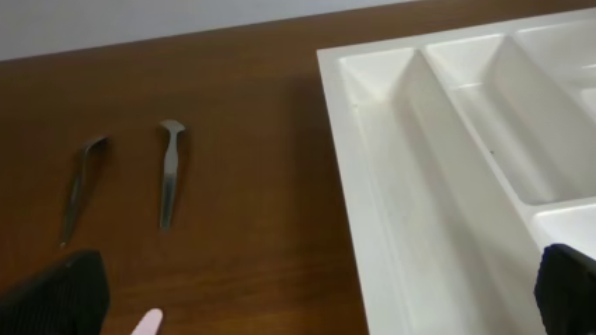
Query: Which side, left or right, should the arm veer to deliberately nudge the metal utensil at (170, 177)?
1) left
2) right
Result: 1
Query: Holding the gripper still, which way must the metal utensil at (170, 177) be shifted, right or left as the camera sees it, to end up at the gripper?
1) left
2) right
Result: 2
